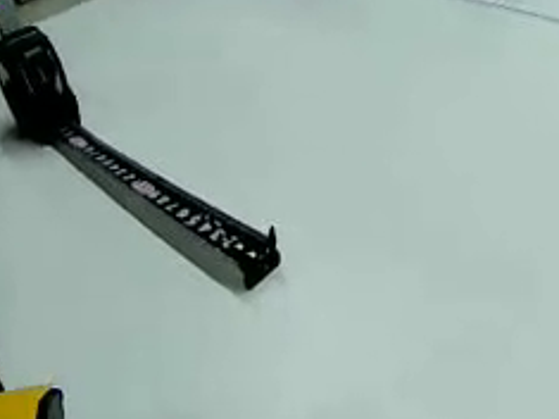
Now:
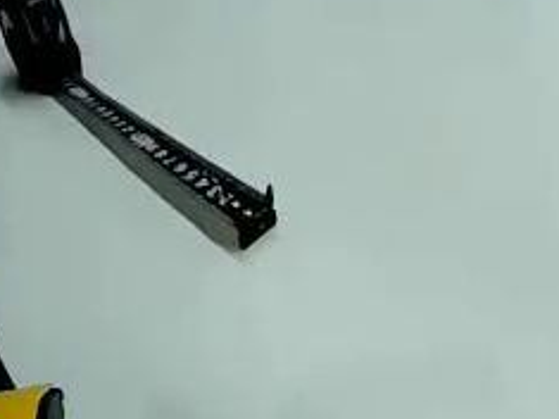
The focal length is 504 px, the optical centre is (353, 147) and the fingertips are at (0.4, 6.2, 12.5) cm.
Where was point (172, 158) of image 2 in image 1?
[174, 204]
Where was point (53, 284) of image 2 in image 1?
[60, 328]
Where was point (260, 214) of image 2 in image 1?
[264, 255]
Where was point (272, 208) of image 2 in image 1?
[275, 249]
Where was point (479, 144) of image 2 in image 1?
[474, 174]
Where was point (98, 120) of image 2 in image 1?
[99, 168]
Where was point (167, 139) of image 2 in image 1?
[168, 185]
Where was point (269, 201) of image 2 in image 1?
[272, 242]
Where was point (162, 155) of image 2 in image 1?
[164, 202]
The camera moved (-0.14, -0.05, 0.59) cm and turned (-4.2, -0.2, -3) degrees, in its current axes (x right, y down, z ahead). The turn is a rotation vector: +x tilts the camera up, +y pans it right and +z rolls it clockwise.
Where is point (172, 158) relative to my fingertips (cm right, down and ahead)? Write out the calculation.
Same point in image 1: (174, 204)
Lens distortion: small
Without the rotation = (174, 204) rotated by (4.2, 0.2, 3) degrees = (175, 157)
Parallax in x = 175 - 172 = 3 px, too small to triangulate
Estimated depth ≈ 26.7 cm
Right of the camera ≈ -10.0 cm
Down from the camera ≈ 0.6 cm
Offset = (right, down, depth) - fingertips = (-10.0, 0.6, 26.7) - (0.4, 6.2, 12.5) = (-10.4, -5.6, 14.2) cm
Would closing now pinch that exact spot? no
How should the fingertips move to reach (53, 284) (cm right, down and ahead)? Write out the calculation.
Same point in image 1: (60, 328)
Lens distortion: too large to triangulate
Estimated depth ≈ 20.8 cm
Right of the camera ≈ -14.6 cm
Down from the camera ≈ 6.7 cm
Offset = (right, down, depth) - fingertips = (-14.6, 6.7, 20.8) - (0.4, 6.2, 12.5) = (-15.0, 0.5, 8.3) cm
Would closing now pinch that exact spot? no
